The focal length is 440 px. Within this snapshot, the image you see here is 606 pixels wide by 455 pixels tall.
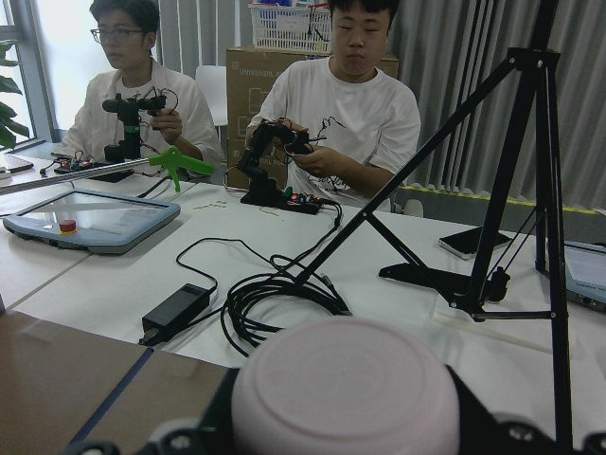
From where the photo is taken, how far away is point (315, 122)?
1463mm

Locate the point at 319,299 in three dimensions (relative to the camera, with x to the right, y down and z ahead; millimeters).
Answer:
(24, 120, 736)

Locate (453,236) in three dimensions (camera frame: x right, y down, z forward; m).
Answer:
(0.326, 0.020, 0.970)

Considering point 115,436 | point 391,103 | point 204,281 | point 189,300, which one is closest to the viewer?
point 115,436

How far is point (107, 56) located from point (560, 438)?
157.4 cm

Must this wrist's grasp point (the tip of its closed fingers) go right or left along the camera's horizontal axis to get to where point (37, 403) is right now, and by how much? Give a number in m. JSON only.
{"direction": "left", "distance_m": 0.282}

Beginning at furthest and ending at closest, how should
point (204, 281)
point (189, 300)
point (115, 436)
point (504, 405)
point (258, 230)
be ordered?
point (258, 230)
point (204, 281)
point (189, 300)
point (504, 405)
point (115, 436)

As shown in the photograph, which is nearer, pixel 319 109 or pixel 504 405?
pixel 504 405

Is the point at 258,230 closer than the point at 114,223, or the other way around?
the point at 114,223

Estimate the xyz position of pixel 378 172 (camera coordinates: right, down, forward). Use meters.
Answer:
(0.236, -0.178, 1.418)

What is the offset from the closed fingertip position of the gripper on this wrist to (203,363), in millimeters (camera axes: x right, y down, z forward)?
(-128, 97, 341)

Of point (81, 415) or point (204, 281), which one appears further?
point (204, 281)

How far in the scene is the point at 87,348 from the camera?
1.686 feet

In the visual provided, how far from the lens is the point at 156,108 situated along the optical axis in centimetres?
122.3

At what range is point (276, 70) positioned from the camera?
93.71 inches

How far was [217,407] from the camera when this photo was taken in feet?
0.409

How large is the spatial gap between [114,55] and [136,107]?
40.5cm

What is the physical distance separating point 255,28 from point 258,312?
215.3cm

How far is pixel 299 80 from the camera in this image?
4.950ft

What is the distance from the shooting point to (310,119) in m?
1.473

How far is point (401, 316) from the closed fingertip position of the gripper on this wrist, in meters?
0.594

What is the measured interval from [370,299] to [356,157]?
772 millimetres

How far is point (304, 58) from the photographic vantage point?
2331 millimetres

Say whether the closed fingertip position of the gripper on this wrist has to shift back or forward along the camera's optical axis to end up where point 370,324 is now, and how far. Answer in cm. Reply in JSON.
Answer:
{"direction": "back", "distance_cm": 2.0}

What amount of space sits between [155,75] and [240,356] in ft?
4.034

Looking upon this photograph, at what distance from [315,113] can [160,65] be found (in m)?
0.579

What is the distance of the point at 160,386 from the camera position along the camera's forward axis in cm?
46.9
